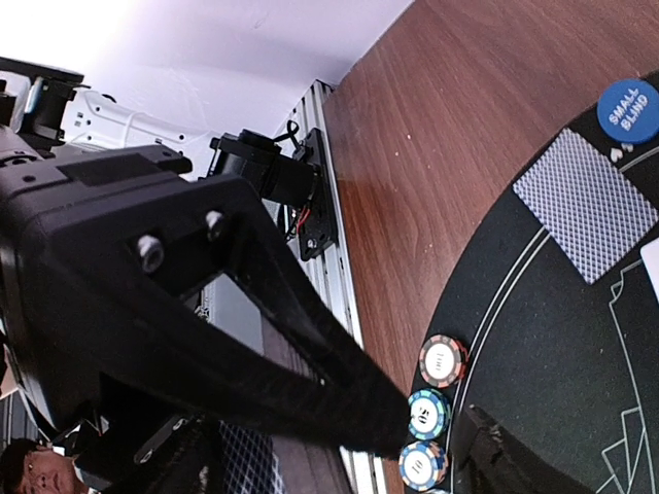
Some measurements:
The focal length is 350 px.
depth of point 305,72: 55 cm
point 79,37 z distance from camera: 39 cm
point 119,432 compared to point 60,354, nearer: Point 60,354
distance from camera to point 532,420: 18 cm
camera-to-point 186,277 distance: 7 cm
point 448,392 depth value: 24 cm
